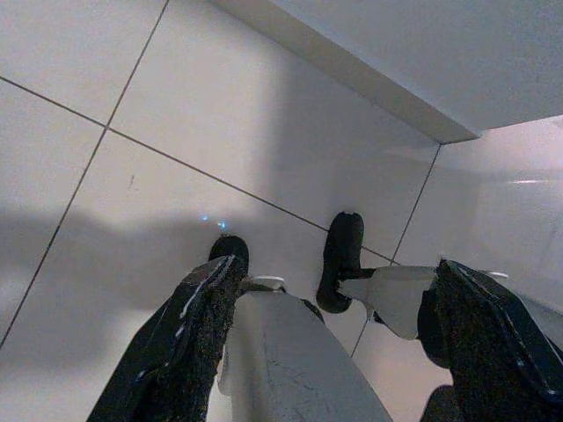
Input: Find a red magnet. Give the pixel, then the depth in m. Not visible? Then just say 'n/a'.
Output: n/a
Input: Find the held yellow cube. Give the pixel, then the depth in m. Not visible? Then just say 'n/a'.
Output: n/a
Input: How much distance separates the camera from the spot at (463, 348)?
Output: 0.092 meters
